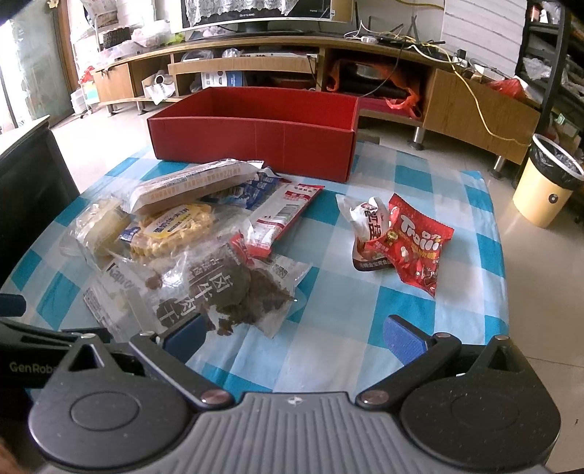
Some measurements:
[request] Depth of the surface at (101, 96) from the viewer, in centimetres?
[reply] 123 cm
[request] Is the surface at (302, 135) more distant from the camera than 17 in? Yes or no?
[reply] No
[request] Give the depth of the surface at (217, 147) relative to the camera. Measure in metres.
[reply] 0.32 m
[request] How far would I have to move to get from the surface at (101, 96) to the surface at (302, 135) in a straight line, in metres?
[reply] 1.83 m
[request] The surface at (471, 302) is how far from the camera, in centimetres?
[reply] 22 cm
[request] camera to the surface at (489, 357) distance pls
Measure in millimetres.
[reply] 63 mm
